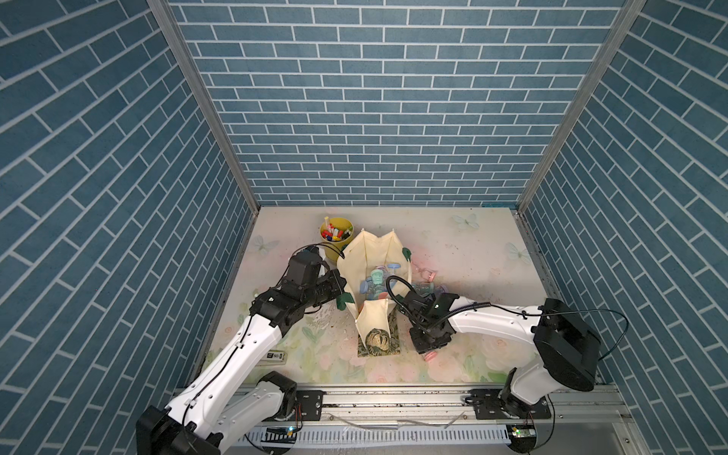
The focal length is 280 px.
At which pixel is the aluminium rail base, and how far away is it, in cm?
(316, 418), 73.0 cm
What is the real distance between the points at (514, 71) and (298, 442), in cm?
119.8
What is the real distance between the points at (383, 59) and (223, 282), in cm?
93.4
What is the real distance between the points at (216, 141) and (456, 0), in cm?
86.0
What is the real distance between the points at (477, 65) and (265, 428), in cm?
116.6
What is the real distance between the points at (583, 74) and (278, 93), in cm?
94.5
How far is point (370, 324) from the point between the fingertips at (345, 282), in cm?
13.3
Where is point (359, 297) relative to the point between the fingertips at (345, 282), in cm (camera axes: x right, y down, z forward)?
2.9, 7.3, 14.1
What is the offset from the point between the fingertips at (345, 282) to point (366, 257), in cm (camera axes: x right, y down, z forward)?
4.8, -5.2, 19.3
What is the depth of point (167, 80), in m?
0.746
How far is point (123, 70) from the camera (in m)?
0.613
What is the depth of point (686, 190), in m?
0.599
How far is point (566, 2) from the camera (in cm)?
72.1
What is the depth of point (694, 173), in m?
0.585
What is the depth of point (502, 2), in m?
0.716
